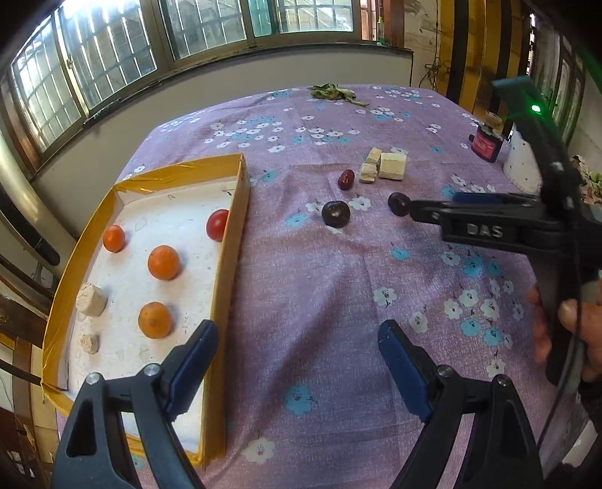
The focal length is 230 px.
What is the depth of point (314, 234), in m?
0.218
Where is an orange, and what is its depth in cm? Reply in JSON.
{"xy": [153, 318], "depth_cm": 15.9}
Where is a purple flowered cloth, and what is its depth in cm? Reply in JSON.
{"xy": [316, 413], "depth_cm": 13.7}
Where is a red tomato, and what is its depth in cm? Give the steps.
Pixel: (216, 223)
Edge pixels: (212, 239), (219, 209)
Apparent size = sqrt((219 - 212)**2 + (239 - 209)**2) = 31 px
Real size ~ 3.0 cm
Distance from the camera = focal length * real size / apparent size = 230 * 3.0 / 31 = 22.3 cm
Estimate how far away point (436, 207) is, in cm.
14.7
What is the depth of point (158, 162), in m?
0.356
